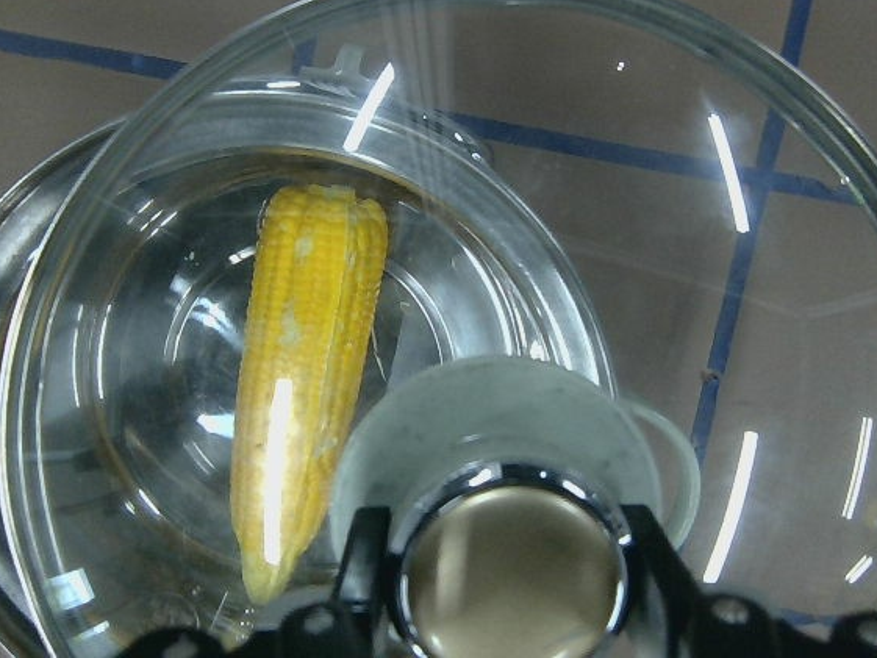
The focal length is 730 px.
- the corn at pixel <305, 391>, width
Roughly is fine.
- 5 centimetres
- Give an estimate of the overall length of the corn at pixel <305, 391>. Roughly is fine.
- 18 centimetres
- Distance between the corn at pixel <305, 391> and the lid at pixel <788, 375> please
Roughly is fine.
- 26 centimetres
